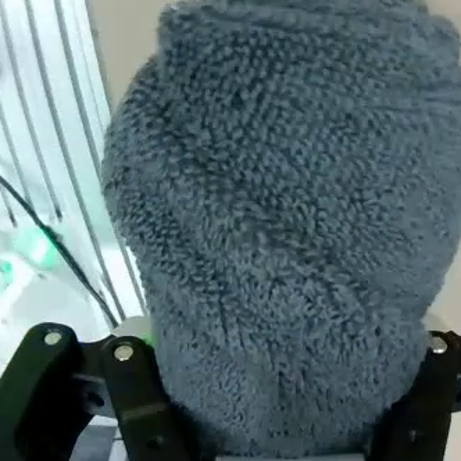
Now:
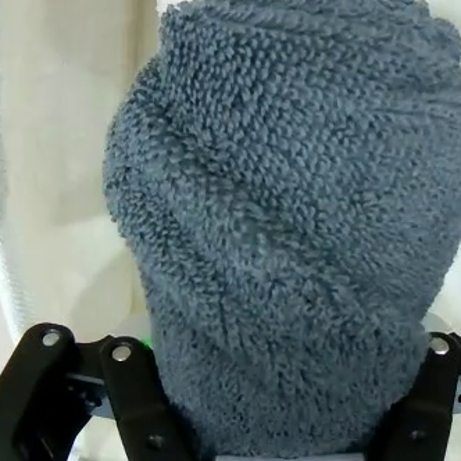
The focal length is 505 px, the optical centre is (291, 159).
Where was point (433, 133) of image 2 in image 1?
moved
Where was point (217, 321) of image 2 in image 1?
moved
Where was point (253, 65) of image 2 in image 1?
moved
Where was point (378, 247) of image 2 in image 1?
moved
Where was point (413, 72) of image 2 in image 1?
moved
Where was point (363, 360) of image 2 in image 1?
moved
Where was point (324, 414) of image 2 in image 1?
moved
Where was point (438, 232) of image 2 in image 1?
on the gripper
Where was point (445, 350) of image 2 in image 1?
on the gripper
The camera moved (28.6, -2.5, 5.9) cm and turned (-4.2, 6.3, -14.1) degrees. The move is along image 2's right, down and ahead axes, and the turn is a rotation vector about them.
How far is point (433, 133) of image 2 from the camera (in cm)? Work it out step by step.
In image 1: it moved, so can't triangulate
Estimated depth ≈ 8.4 cm
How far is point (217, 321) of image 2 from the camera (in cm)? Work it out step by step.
In image 1: it moved, so can't triangulate
Estimated depth ≈ 8.1 cm
